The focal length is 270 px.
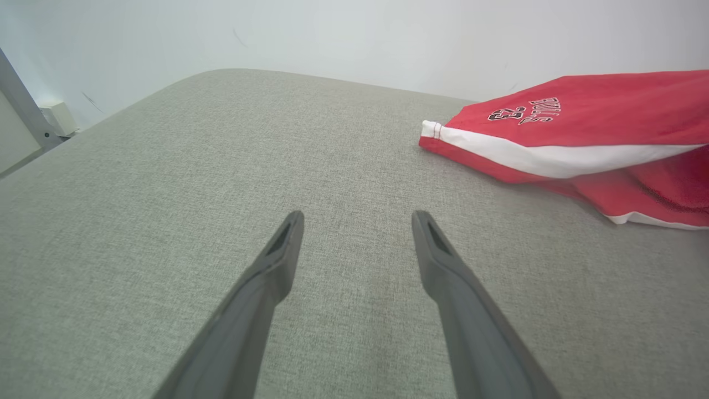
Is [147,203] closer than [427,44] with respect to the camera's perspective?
Yes

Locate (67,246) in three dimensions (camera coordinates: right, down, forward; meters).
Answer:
(-0.194, 0.023, 0.171)

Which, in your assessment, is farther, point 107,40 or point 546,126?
point 107,40

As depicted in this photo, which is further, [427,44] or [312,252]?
[427,44]

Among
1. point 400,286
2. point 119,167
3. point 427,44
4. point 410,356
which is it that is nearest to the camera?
point 410,356

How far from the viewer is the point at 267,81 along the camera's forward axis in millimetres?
376

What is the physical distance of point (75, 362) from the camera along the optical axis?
0.133 meters

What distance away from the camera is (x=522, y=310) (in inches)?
6.35

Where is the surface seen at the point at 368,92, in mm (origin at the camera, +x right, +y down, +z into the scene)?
(19, -167, 373)

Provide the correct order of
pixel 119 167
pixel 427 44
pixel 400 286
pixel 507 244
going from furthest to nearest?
pixel 427 44
pixel 119 167
pixel 507 244
pixel 400 286

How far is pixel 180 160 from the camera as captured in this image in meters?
0.229

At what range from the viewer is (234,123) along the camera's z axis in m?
0.275

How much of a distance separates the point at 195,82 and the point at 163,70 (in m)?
0.336

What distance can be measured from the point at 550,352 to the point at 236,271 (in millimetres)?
191

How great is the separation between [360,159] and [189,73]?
574 millimetres

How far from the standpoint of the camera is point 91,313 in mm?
147

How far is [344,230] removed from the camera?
18.9 cm

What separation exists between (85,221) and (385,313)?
8.66 inches

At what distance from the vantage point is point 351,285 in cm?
16.6

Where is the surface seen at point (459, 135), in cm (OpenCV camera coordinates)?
(8.9, -6.5, 22.7)

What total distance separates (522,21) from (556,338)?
554 mm

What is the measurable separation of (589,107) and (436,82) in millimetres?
396

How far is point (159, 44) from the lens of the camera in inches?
21.77
